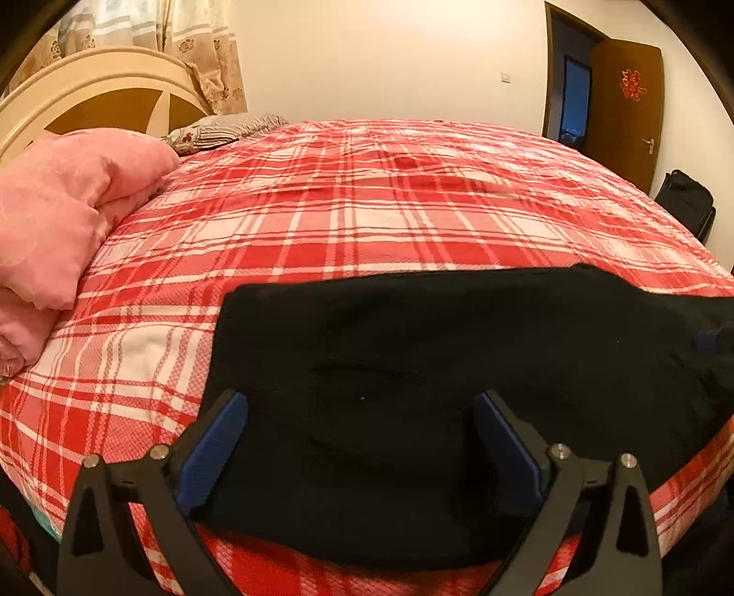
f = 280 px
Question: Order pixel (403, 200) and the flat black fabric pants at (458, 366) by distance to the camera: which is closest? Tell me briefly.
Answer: Looks like the flat black fabric pants at (458, 366).

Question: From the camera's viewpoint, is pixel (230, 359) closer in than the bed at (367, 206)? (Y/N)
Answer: Y

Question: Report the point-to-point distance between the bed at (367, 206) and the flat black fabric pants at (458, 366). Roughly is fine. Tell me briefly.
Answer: Approximately 8 inches.

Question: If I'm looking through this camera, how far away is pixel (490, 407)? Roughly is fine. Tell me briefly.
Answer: About 4 inches.

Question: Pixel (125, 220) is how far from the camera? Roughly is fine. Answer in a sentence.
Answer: The depth is 12 inches.

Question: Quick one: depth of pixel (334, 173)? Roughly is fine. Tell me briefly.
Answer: 14 inches, roughly.

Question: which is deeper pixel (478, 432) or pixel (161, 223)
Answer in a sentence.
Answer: Pixel (161, 223) is more distant.

